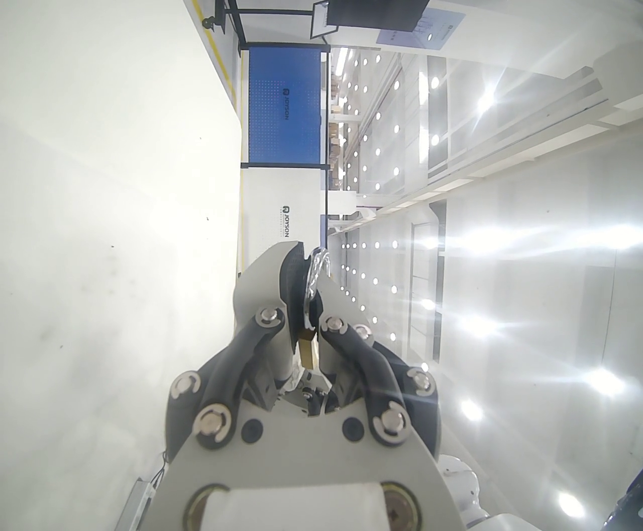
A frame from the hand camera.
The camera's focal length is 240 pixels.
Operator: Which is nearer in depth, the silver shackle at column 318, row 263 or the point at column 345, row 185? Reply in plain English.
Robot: I'd say the silver shackle at column 318, row 263.
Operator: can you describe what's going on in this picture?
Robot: a grey and black robot gripper is holding a small item with a shiny curved metal loop and a brass-coloured part. there's a plain white surface on the left, with blue and white panels in black frames ahead. the right side shows a big bright indoor space with lots of lights.
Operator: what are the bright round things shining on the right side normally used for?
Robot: lighting up the room
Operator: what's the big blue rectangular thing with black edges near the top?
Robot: it looks like a blue partition panel set in a black frame.
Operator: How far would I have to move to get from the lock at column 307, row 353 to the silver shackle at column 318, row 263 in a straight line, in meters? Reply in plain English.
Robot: Roughly 0.05 metres in a straight line.
